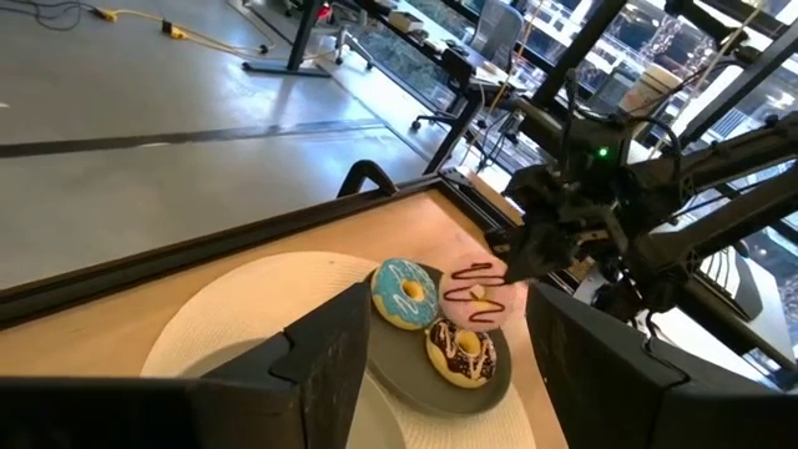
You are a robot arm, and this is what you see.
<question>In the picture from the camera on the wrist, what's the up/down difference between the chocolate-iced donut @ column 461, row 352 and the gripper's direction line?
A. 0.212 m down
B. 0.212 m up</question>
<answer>A. 0.212 m down</answer>
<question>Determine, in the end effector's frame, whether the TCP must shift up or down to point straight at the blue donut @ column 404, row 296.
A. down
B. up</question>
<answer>A. down</answer>
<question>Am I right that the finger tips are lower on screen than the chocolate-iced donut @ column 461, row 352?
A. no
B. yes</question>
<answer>A. no</answer>
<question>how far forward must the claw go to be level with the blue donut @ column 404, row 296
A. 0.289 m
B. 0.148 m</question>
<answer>A. 0.289 m</answer>
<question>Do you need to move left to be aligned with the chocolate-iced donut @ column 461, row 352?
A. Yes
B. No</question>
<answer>B. No</answer>
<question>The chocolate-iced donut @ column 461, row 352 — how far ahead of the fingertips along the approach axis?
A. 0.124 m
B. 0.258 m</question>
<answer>B. 0.258 m</answer>
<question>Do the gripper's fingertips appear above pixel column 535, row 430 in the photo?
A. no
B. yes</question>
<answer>B. yes</answer>
